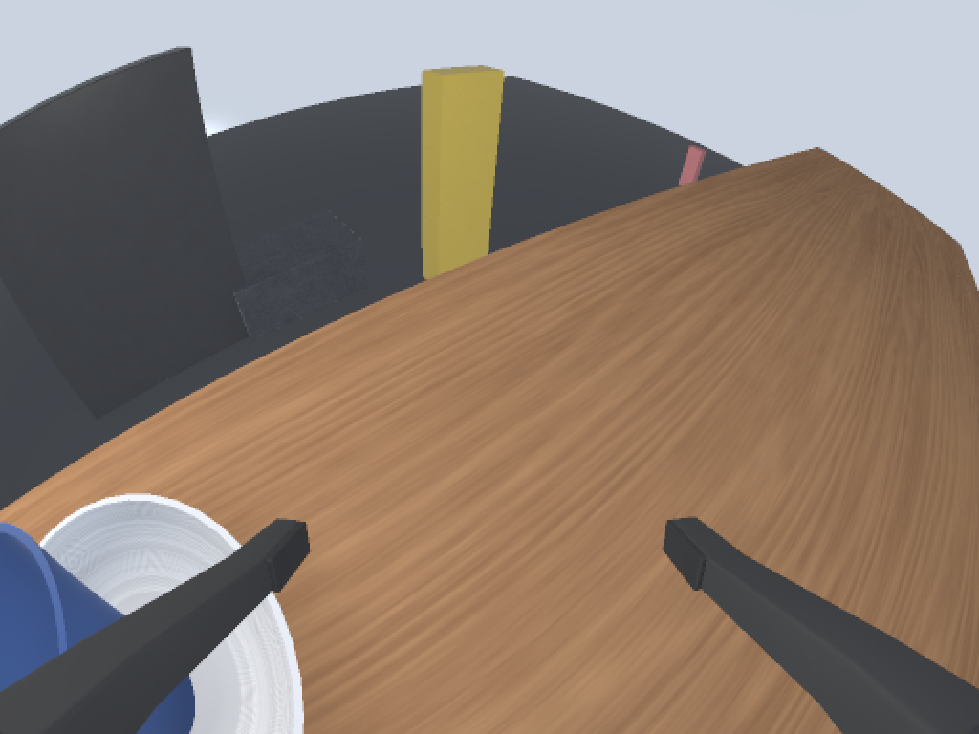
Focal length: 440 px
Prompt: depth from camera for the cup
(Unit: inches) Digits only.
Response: 2

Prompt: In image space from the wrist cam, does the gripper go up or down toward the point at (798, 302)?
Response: up

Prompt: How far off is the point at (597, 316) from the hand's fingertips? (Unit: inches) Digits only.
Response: 8

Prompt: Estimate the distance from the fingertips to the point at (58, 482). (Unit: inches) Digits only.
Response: 10

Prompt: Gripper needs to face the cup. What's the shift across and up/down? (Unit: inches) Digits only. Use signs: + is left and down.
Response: [4, 0]

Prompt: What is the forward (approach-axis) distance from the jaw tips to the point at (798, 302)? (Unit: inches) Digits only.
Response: 9

